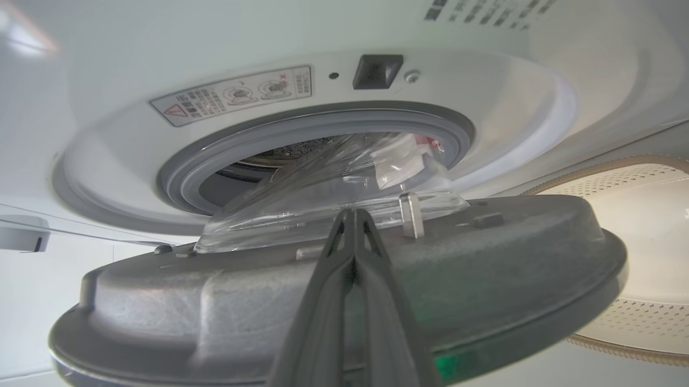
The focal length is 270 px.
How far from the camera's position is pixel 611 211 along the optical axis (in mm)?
397

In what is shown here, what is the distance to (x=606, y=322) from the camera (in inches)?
14.77

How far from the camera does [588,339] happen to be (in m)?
0.358

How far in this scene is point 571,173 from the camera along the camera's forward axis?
1.096ft

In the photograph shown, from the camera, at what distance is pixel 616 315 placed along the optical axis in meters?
0.374

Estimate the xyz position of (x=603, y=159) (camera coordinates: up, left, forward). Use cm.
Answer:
(6.3, -31.3, 31.2)

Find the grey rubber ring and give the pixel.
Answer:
[178, 178]

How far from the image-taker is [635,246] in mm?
369

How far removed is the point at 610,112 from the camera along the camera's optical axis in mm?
202

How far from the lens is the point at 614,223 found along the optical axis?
394mm
